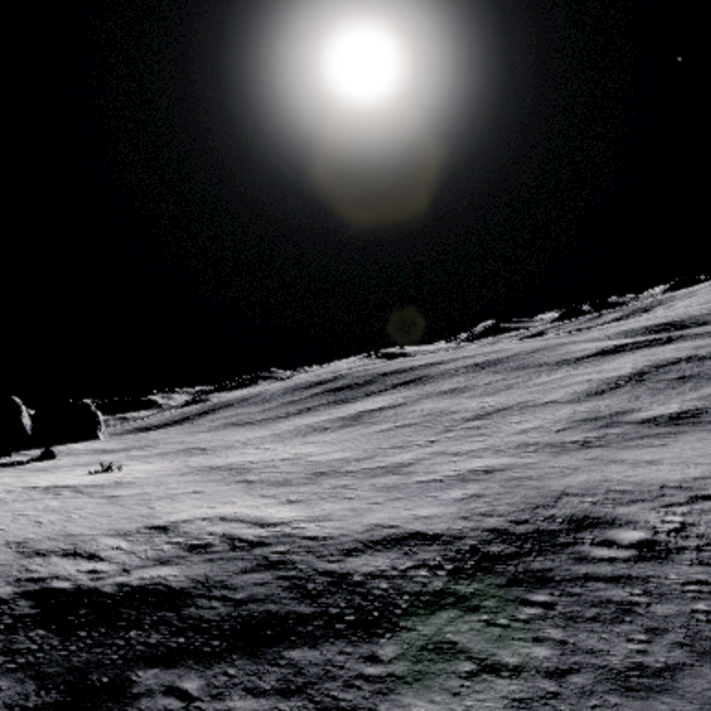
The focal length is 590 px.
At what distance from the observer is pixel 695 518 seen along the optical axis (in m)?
16.5

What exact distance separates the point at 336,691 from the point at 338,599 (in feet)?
13.3

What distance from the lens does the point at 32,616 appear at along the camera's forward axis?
1756 cm

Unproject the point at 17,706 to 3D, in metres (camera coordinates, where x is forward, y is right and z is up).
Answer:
(13.35, -7.36, -7.83)

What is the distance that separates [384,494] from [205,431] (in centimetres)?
5811

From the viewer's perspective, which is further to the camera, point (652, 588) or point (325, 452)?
point (325, 452)

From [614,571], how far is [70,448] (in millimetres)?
73686

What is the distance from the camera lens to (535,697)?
10548 mm

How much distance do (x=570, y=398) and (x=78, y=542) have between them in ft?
107

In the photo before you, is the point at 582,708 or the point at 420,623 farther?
the point at 420,623

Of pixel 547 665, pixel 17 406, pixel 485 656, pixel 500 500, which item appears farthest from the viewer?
pixel 17 406

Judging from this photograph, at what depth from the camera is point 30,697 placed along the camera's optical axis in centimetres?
1365

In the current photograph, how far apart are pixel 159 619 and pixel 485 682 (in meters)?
9.60

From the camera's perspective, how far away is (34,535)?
80.3 feet

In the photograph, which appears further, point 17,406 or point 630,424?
point 17,406

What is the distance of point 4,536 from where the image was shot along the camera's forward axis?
960 inches

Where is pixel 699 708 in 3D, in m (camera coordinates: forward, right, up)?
(9.23, 5.99, -6.18)

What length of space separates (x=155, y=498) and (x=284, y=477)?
21.5 feet

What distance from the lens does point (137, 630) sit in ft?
52.8

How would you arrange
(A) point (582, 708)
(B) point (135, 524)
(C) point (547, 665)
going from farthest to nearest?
(B) point (135, 524) → (C) point (547, 665) → (A) point (582, 708)

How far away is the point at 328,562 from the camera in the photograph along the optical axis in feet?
61.7

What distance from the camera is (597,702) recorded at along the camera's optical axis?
32.7 ft

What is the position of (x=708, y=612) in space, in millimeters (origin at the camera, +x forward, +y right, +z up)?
(11776, 7763, -5691)
